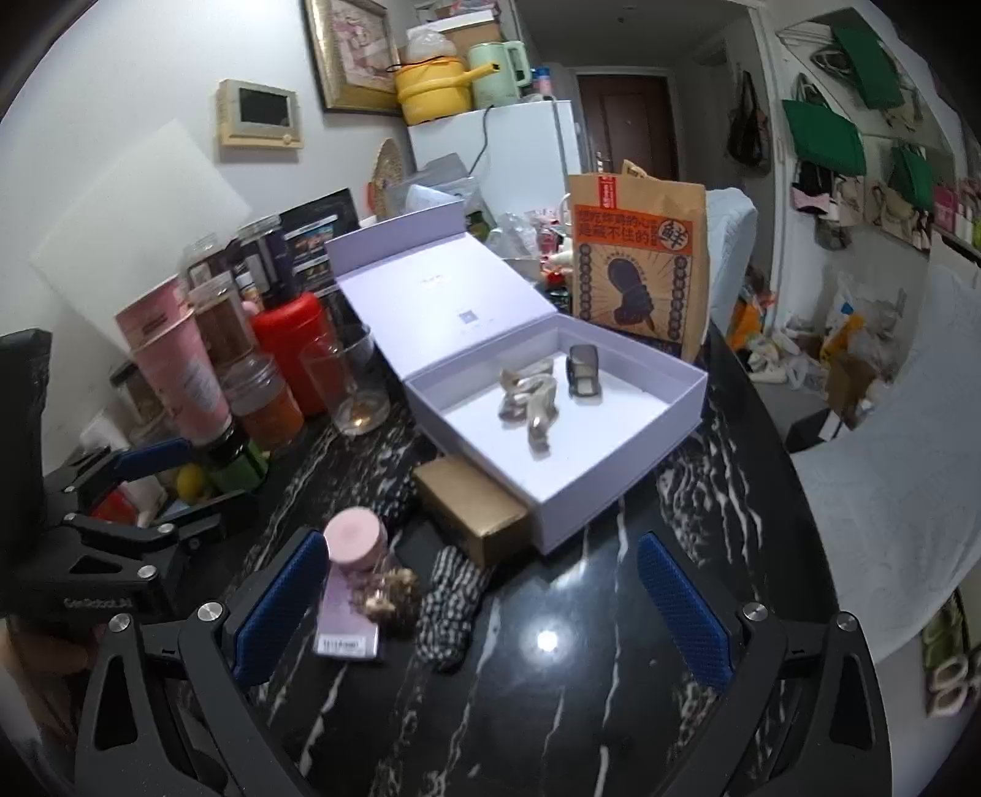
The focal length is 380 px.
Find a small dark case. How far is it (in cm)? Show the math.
Position in the image: (582, 371)
Edges: (580, 344), (585, 399)
Size in pixels = √((585 − 580)² + (399 − 344)²) = 55 px
Physical size ≈ 6.2 cm
Distance from the camera = focal length × physical size ÷ size in pixels = 380 × 6.2 ÷ 55 = 42.8 cm
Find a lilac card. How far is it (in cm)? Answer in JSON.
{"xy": [343, 626], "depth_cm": 22.5}
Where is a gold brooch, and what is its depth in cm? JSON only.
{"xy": [386, 592], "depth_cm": 23.0}
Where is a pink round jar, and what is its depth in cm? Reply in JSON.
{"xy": [355, 540], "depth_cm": 26.1}
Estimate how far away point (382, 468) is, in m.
0.378
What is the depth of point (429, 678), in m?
0.203
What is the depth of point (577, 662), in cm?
19.8
